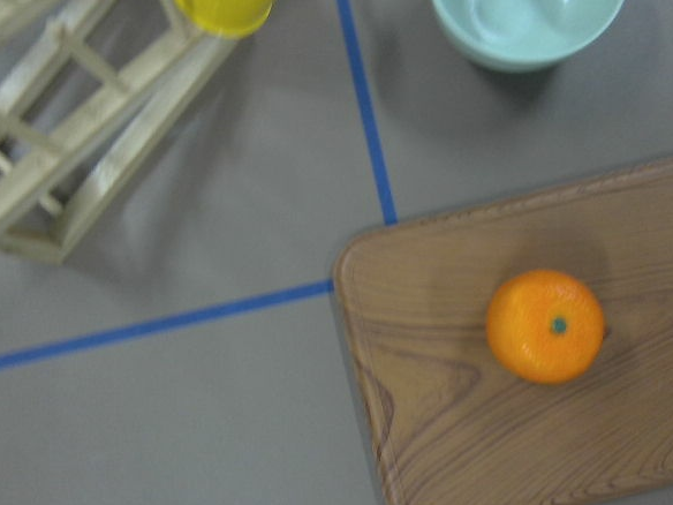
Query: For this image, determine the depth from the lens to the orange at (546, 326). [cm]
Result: I'd say 33 cm.
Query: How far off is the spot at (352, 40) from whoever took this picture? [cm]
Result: It's roughly 42 cm from the lens.
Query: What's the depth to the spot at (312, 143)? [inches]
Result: Its depth is about 16 in.
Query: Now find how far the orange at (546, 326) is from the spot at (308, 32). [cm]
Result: Somewhere around 28 cm.
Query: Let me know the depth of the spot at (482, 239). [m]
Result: Approximately 0.38 m.
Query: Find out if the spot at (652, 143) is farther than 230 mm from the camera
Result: yes
